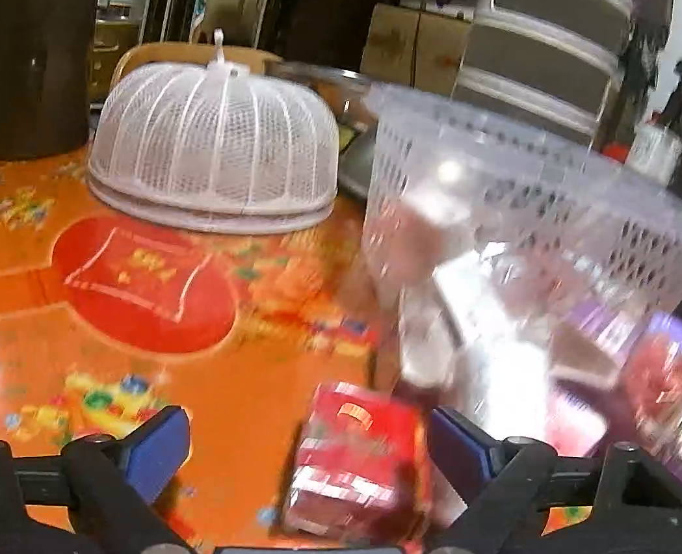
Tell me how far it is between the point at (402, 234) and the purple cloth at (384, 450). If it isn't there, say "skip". skip
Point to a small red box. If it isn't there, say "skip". (357, 467)
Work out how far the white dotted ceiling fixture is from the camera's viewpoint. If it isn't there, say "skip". skip
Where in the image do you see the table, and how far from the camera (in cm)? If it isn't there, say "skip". (2, 337), 20.3 cm
